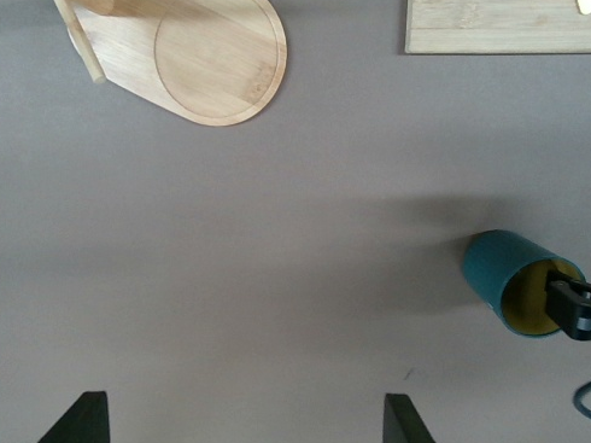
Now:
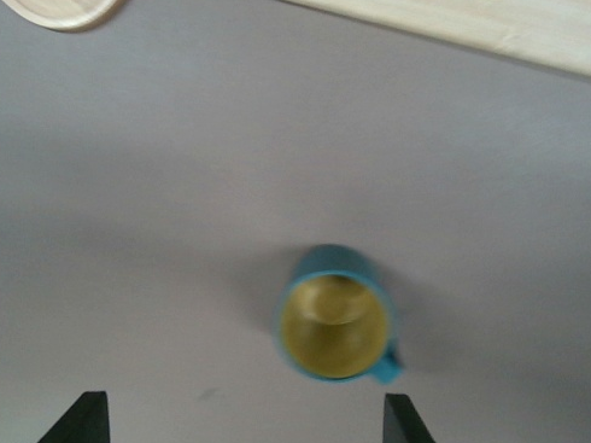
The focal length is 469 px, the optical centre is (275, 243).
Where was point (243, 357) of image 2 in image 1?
[433, 338]
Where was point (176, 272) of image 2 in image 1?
[366, 288]
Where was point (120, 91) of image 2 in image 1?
[290, 159]
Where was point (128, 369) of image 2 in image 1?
[340, 375]
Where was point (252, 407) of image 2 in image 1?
[447, 373]
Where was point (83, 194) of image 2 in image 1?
[275, 250]
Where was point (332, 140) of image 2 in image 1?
[474, 152]
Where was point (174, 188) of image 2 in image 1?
[352, 224]
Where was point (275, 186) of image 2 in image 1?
[435, 200]
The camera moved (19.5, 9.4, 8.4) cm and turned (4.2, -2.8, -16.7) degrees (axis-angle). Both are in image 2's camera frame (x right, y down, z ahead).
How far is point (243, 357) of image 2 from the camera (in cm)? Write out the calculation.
Match in image 1: (433, 338)
Lens distortion: small
Without the rotation = (433, 338) rotated by (-4.2, 2.8, 16.7) degrees = (422, 423)
Shift in x = 422 - 243 = 179 px
Pixels from centre = 422 - 275 = 147 px
Depth = (focal length * move right - pixels from centre * move ahead) / shift = (469 * 19.5 - 147 * 8.4) / 179 = (9145.5 - 1234.8) / 179 = 7910.7 / 179 = 44.2 cm
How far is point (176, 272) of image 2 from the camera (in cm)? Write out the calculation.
Match in image 1: (366, 288)
Lens distortion: small
Without the rotation = (366, 288) rotated by (-4.2, 2.8, 16.7) degrees = (369, 351)
Shift in x = 369 - 176 = 193 px
Pixels from centre = 369 - 275 = 94 px
Depth = (focal length * move right - pixels from centre * move ahead) / shift = (469 * 19.5 - 94 * 8.4) / 193 = (9145.5 - 789.6) / 193 = 8355.9 / 193 = 43.3 cm
